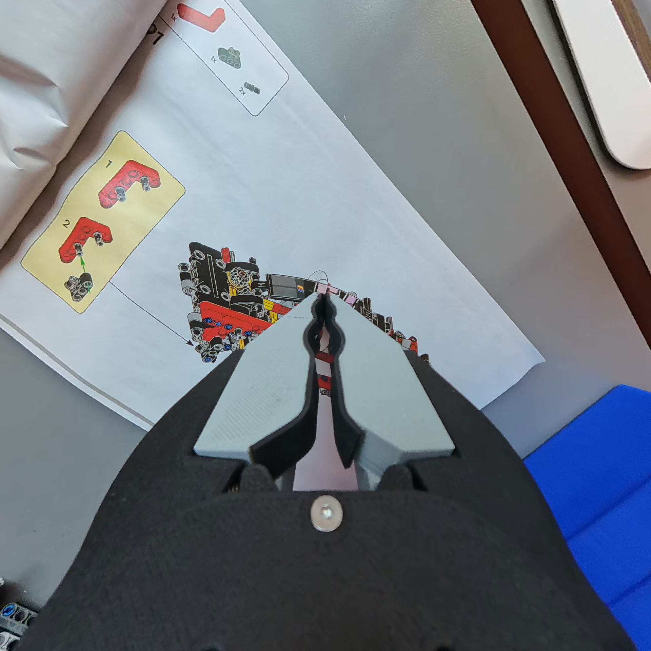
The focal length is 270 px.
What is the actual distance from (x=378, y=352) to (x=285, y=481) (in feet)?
0.41

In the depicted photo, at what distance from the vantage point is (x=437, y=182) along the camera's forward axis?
0.476ft

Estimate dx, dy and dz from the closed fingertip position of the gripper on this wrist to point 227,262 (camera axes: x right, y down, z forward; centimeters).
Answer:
(-5.0, -1.9, -1.1)

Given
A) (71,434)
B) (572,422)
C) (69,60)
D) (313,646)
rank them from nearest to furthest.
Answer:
(313,646) → (69,60) → (71,434) → (572,422)

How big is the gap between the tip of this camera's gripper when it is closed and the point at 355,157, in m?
0.07

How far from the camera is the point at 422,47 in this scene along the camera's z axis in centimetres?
13.0

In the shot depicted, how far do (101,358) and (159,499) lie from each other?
129 millimetres

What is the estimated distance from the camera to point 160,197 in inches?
5.19

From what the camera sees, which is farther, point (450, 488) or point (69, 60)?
point (69, 60)

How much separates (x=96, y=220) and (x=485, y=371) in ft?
0.74

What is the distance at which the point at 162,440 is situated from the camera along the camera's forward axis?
0.07m

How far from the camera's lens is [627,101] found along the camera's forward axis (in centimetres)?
14.0

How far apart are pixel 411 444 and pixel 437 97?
0.531 ft

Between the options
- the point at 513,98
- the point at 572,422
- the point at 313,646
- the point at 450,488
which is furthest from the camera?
the point at 572,422

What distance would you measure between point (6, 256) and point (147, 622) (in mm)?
177

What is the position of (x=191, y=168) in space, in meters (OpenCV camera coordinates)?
(-0.064, -0.075, 0.130)

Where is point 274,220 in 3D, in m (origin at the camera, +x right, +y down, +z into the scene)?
(-0.026, -0.053, 0.140)

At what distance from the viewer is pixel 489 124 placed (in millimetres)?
141

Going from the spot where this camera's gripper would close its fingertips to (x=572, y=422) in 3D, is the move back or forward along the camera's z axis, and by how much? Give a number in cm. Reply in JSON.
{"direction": "forward", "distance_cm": 3.3}

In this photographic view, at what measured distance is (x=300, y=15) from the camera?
0.405 ft

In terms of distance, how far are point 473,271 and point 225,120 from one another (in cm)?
14.9

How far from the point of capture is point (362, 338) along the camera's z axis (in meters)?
0.10

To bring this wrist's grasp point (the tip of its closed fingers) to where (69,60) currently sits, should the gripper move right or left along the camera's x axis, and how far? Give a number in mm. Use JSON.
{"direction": "left", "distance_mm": 95}

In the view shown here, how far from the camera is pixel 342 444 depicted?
0.07 meters

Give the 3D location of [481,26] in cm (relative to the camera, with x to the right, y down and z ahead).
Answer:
(7.5, -14.3, 13.1)

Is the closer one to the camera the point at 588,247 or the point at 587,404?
the point at 588,247

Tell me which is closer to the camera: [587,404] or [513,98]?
[513,98]
